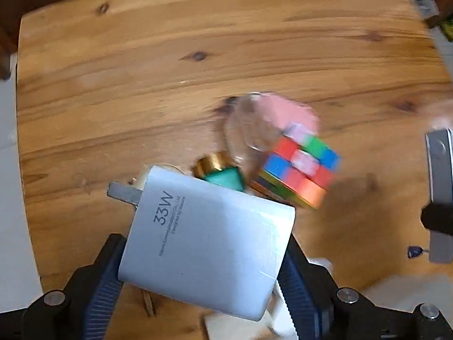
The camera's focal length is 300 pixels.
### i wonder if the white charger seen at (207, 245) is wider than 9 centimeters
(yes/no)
no

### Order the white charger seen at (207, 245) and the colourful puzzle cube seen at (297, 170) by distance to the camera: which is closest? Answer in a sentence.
I'd say the white charger.

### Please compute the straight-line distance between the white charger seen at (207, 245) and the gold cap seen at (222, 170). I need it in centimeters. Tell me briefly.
Somewhere around 15.4 centimeters.

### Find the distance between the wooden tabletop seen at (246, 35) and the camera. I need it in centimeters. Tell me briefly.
Maybe 31.9 centimeters.

